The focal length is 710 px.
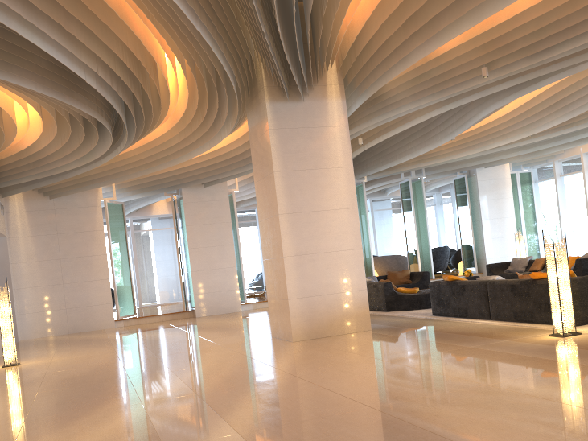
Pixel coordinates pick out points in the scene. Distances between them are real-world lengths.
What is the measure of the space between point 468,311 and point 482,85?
3422 mm

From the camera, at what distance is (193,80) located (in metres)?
12.0

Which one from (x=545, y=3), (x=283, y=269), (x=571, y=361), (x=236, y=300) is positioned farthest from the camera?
(x=236, y=300)

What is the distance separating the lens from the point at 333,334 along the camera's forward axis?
10543 mm

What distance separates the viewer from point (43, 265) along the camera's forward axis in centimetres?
1891

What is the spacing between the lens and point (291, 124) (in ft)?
35.0

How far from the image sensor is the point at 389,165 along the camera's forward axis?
19.6 metres

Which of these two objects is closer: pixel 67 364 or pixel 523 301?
pixel 523 301

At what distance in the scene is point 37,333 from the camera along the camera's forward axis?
18705mm

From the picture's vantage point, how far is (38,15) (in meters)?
7.04

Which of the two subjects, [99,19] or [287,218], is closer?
[99,19]

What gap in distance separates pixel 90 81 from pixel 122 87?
4.07 ft

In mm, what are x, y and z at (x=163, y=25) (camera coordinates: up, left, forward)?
(2111, 1402, 8048)

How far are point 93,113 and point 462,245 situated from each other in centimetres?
1545

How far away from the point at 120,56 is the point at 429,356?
497cm

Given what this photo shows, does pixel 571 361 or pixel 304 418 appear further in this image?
pixel 571 361

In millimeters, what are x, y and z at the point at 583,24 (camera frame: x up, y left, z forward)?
(2431, -3587, 8709)

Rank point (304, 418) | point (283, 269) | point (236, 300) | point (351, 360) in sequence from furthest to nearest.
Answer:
point (236, 300)
point (283, 269)
point (351, 360)
point (304, 418)

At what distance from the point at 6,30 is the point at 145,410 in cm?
441

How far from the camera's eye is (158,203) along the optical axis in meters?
26.7

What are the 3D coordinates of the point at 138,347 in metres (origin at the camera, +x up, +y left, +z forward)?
(-2.21, 2.69, 12.60)

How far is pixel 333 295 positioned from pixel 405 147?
26.7 ft

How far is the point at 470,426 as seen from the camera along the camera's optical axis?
4.28 m
